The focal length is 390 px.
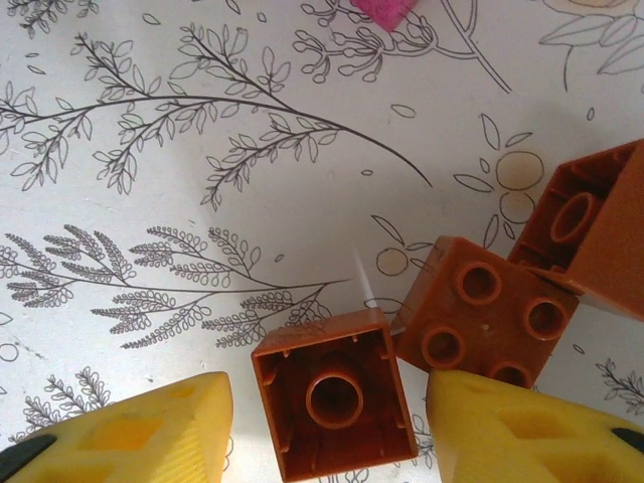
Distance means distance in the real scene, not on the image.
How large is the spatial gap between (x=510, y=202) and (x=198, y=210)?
87 mm

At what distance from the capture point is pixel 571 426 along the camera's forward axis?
0.065 metres

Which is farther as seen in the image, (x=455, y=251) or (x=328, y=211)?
(x=328, y=211)

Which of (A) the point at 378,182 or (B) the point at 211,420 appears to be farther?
(A) the point at 378,182

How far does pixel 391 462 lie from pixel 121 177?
4.12 inches

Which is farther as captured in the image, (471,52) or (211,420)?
(471,52)

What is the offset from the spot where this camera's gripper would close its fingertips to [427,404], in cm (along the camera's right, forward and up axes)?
(2.4, 0.1, -0.4)

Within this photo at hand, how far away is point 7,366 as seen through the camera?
0.385 feet

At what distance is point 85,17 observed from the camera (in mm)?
113

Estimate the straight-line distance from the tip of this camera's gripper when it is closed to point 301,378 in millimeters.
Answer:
12

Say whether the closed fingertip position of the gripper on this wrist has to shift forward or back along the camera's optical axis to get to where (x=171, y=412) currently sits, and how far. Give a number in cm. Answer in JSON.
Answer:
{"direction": "back", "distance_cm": 2.2}

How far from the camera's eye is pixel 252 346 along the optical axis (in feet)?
0.368

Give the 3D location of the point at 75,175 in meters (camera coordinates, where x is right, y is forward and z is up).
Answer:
(-0.073, 0.114, 0.019)

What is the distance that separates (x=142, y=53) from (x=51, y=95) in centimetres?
3.0

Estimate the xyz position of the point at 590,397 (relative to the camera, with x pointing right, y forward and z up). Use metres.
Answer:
(0.073, 0.106, -0.043)

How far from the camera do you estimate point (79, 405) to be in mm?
116

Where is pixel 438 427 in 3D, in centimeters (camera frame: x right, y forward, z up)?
(2.5, 8.6, -4.1)

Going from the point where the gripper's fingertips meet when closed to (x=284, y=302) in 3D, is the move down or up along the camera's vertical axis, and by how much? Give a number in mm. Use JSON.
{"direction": "up", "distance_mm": 18}

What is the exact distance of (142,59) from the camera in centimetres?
11.2

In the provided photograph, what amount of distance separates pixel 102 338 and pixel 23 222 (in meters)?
0.042

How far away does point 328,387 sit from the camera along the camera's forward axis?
10.2 centimetres

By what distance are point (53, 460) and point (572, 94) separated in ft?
0.450

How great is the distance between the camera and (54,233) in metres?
0.115

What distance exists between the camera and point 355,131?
0.109m
